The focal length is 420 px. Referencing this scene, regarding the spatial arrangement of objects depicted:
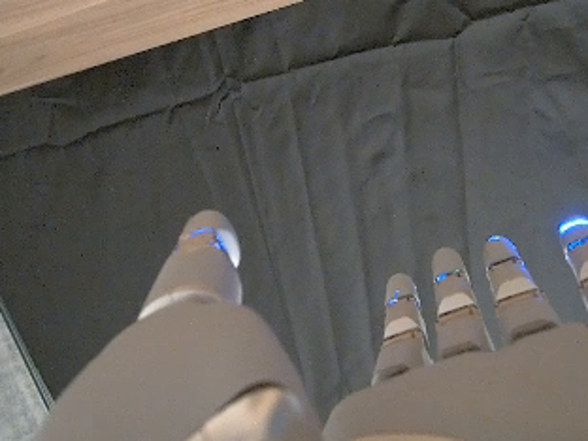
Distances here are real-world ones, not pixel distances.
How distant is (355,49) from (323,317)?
0.470 meters

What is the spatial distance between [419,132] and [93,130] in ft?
2.091

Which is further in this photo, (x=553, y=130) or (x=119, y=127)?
(x=119, y=127)

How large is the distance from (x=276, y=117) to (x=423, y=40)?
11.02 inches

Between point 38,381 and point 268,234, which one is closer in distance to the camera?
point 268,234

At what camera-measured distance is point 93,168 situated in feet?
3.048

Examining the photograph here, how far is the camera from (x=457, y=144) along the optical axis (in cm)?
68.0

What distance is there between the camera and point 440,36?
2.150 feet

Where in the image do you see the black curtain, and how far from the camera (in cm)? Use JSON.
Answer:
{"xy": [368, 134], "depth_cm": 73.3}

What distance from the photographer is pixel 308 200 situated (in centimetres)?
80.2

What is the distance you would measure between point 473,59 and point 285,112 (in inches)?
12.92

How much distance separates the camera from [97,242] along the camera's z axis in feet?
3.229

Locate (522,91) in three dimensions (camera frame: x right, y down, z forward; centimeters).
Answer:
(36.5, -18.9, 63.0)

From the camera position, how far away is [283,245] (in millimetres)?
842

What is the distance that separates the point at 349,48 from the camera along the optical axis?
0.706 meters

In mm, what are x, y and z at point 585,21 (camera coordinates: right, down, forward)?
(435, -273, 585)

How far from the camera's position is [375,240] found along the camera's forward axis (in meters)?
0.774
